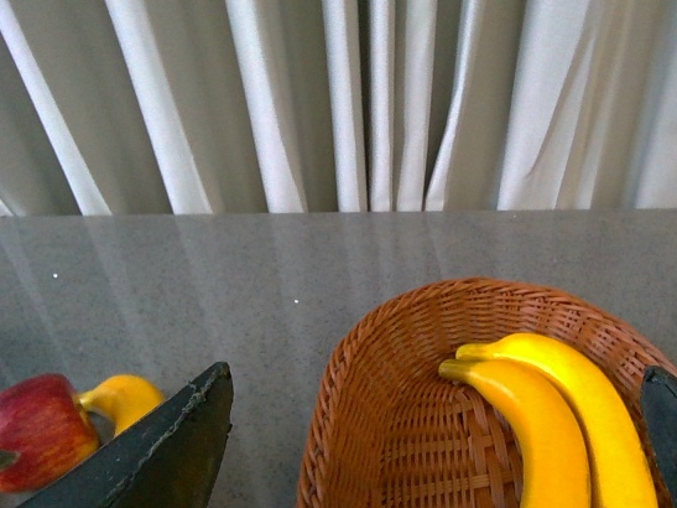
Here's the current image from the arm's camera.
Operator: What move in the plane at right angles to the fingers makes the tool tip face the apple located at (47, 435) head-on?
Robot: Jog 23.0 cm to the left and 17.7 cm down.
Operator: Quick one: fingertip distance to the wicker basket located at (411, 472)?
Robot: Around 25.2 cm, I'd say.
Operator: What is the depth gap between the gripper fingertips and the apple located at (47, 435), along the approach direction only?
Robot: I'd say 13.8 cm.
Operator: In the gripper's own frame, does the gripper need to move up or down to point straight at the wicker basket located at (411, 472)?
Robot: For pointing at the wicker basket located at (411, 472), the required vertical shift in gripper coordinates is down.
